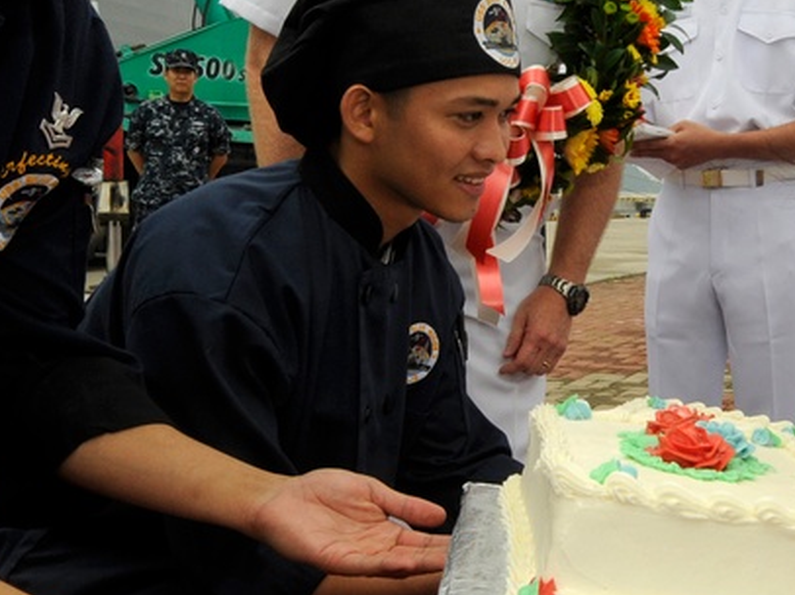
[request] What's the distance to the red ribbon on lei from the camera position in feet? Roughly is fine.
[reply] 6
